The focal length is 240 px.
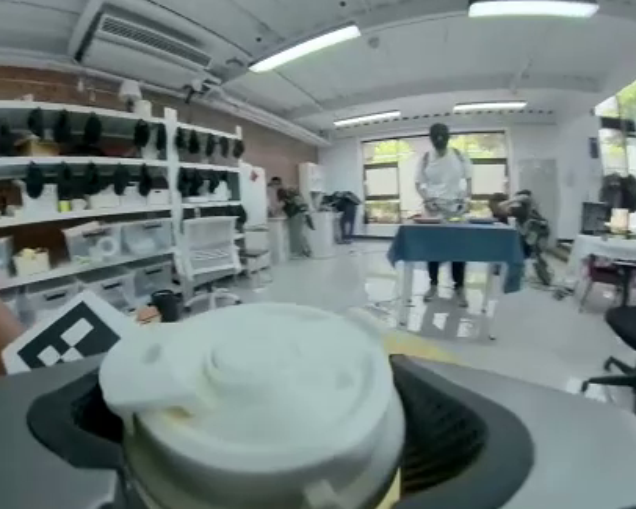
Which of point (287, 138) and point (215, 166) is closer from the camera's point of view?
point (215, 166)

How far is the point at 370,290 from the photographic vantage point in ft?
8.89

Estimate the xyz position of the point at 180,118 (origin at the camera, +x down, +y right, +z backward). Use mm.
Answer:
(-1846, -1780, -2538)

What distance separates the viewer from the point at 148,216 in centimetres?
194.9

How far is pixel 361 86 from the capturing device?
3485mm

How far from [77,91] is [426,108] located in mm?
5654

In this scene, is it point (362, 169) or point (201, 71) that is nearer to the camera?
point (201, 71)

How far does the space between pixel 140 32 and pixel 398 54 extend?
304.5cm

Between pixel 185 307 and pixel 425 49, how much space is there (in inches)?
163.91

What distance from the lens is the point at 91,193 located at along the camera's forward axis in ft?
4.35

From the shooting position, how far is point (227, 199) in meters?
2.79

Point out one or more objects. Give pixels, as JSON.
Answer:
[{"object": "lid", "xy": [252, 382]}]

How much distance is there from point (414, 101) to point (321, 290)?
3.75 metres

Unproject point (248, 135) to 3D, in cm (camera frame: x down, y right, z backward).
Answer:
(-213.7, -118.9, -380.2)

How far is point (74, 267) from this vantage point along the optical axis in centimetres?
124.4

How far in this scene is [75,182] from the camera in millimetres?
1198

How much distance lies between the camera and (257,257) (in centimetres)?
274.8

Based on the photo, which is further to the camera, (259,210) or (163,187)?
(259,210)
